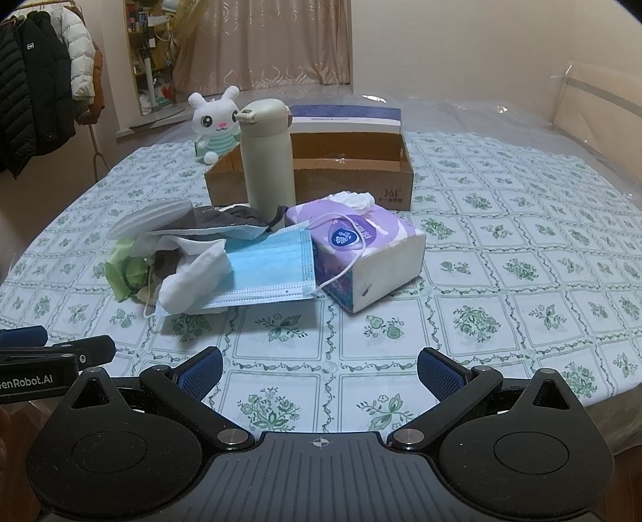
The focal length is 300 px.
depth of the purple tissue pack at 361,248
26.6 centimetres
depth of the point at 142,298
32.1 centimetres
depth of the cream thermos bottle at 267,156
34.4 centimetres
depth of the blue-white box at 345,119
68.4 centimetres
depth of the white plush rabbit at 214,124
60.8 centimetres
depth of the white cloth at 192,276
24.6 centimetres
